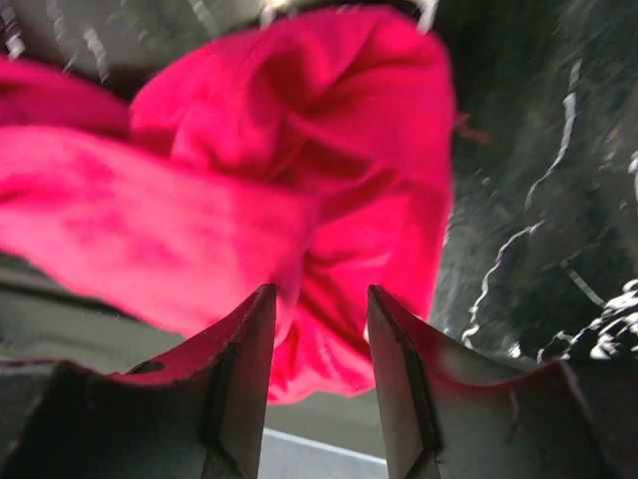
**Question:** Please tell me the depth of the surface at x=490, y=242 as seen from the camera.
**Answer:** 16.7 cm.

**Question:** How far is the surface at x=304, y=137 from me, looking through this camera?
**Answer:** 13.8 cm.

**Question:** How far into the scene is the surface at x=407, y=167, counting from the camera?
**Answer:** 13.7 cm.

**Question:** Would the surface at x=566, y=26 be more than 30 cm from the camera in this shot? Reply YES or NO.
**Answer:** NO.

**Question:** How far from the camera would you say the surface at x=517, y=69 is?
**Answer:** 12.4 cm.

**Question:** What's the camera's distance to the surface at x=216, y=214?
**Answer:** 13.5 cm.

